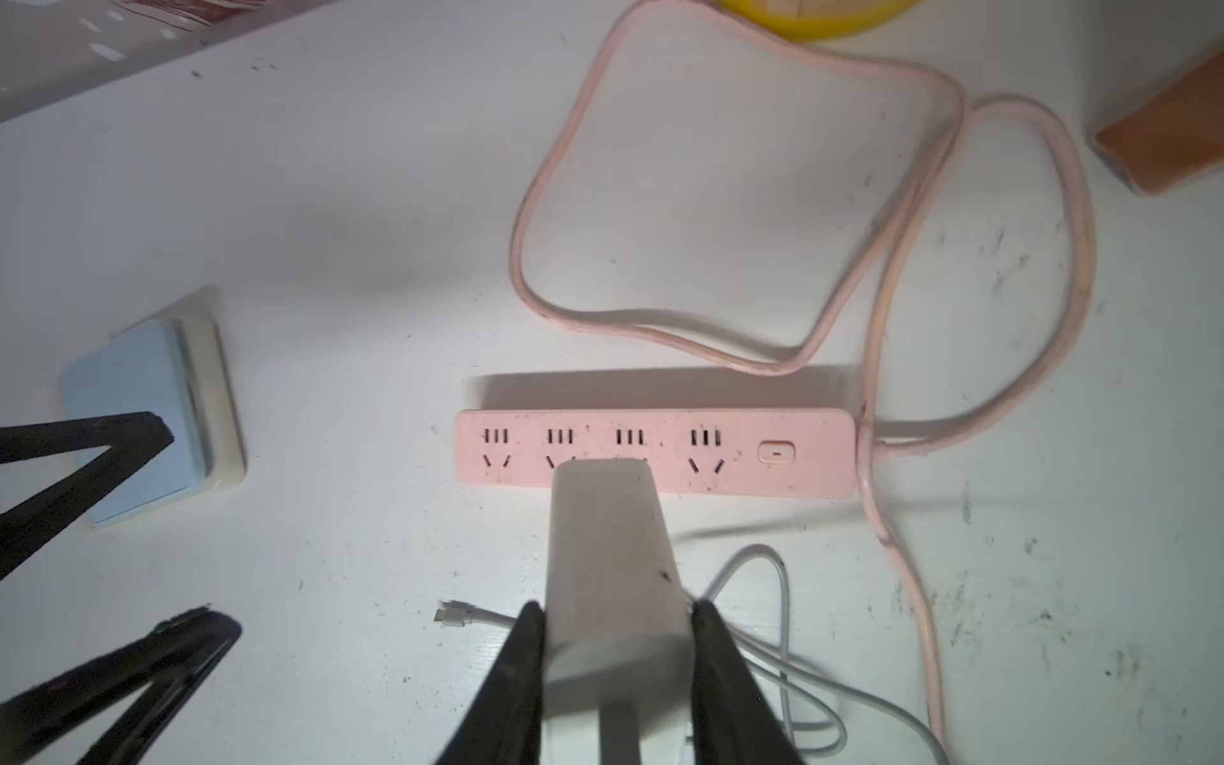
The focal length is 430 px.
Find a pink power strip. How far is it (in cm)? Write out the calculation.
Location: (754, 452)
Edge pixels: (455, 453), (854, 453)
Span in pixels = 854 - 455 = 399 px
True span: about 22.7 cm
Distance from the camera = focal length * true span / span in pixels = 430 * 22.7 / 399 = 24.5 cm
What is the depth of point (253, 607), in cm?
34.4
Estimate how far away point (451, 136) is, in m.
0.304
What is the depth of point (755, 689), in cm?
6.9
